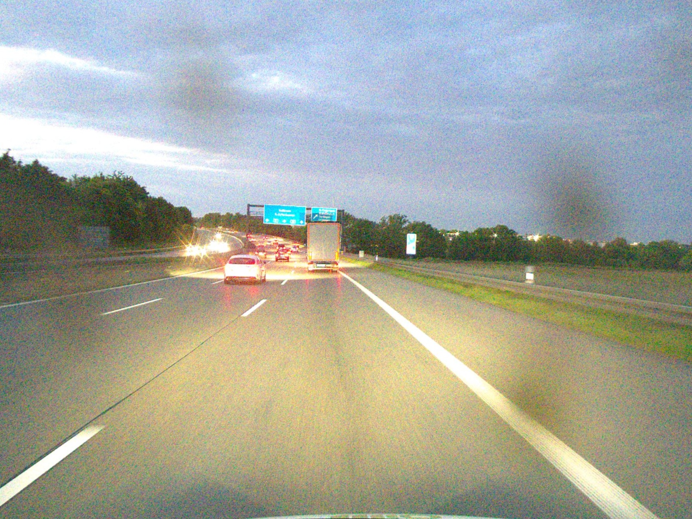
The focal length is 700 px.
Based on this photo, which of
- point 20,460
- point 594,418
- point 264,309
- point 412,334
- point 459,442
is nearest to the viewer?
point 20,460

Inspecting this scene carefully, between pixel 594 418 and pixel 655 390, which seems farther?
pixel 655 390

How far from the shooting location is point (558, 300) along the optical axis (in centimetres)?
1932

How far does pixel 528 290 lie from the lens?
21130mm

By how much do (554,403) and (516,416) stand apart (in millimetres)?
839

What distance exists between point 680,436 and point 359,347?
253 inches

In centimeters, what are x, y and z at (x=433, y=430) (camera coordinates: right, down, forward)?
(78, 145, 621)

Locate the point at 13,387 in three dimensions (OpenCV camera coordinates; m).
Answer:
(-3.80, 1.39, 8.02)

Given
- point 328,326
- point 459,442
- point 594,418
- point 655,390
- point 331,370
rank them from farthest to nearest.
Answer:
point 328,326 > point 331,370 > point 655,390 > point 594,418 > point 459,442

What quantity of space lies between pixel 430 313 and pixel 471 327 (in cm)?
330

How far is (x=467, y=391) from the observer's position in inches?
313

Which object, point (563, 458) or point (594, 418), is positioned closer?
point (563, 458)

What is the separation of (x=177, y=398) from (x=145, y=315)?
10291 mm

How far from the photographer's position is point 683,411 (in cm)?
704

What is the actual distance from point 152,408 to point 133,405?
22 cm

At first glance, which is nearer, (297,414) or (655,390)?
(297,414)

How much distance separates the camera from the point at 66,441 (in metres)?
5.77

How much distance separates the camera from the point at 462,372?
30.5ft

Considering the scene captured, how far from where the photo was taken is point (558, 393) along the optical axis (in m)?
7.91

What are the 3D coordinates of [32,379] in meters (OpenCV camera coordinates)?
(-3.86, 1.41, 8.62)

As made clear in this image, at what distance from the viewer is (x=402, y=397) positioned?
761cm

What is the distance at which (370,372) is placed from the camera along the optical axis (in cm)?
931

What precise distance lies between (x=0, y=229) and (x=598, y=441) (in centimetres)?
8279
